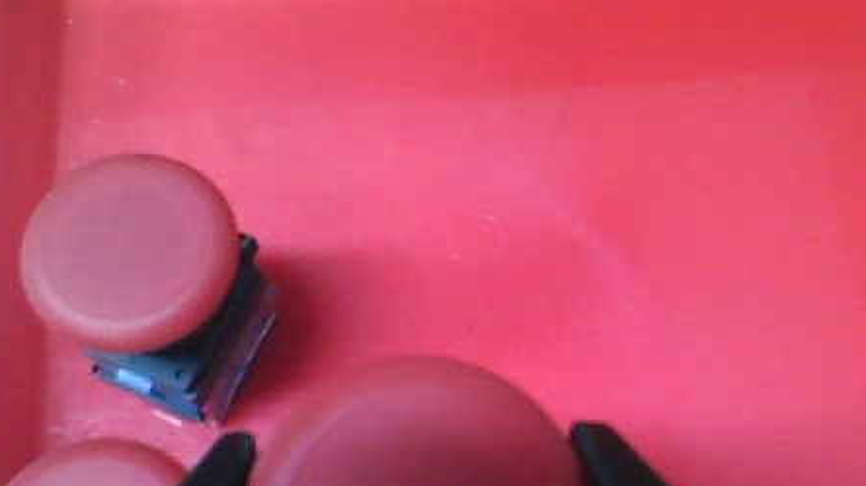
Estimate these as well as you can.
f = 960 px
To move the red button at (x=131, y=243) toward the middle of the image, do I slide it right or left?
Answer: right
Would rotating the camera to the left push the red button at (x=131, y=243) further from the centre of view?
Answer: no
